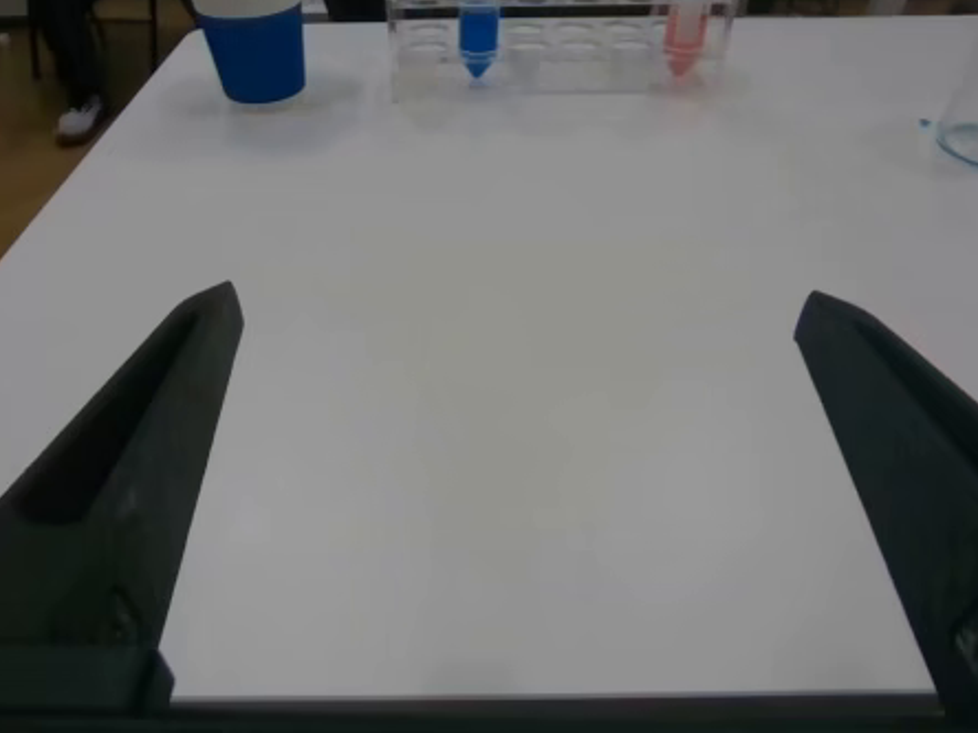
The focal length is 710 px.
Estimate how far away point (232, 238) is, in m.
0.389
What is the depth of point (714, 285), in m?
0.354
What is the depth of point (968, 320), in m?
0.333
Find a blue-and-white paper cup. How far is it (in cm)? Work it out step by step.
Position in the image: (245, 9)
Endpoints: (201, 28), (300, 24)
Size in pixels = sqrt((300 - 201)**2 + (28 - 24)**2) = 99 px
Real size ~ 6.4 cm
Depth = focal length * real size / size in pixels = 710 * 6.4 / 99 = 45.9 cm
